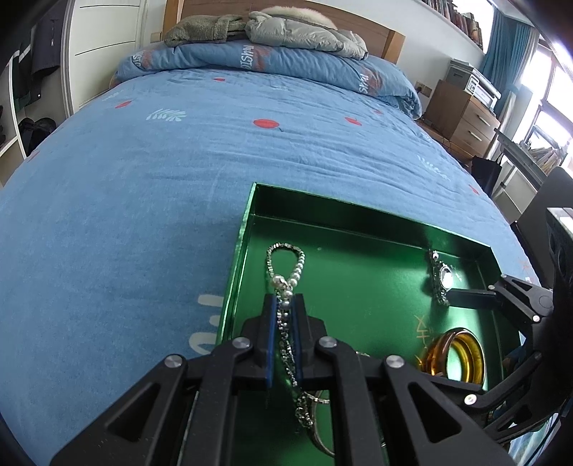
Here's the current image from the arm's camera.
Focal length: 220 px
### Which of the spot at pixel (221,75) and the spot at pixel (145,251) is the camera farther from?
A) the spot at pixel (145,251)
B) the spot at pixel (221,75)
B

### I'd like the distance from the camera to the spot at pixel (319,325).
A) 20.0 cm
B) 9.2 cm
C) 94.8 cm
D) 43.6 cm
B

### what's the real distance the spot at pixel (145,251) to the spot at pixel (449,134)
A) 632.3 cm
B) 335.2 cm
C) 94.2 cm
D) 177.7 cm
D

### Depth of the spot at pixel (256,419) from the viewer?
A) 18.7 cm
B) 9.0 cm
B

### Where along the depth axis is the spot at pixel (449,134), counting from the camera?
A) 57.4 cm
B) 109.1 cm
B

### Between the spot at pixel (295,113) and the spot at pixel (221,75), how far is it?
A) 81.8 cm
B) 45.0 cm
B

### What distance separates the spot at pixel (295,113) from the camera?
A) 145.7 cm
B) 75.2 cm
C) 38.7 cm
C

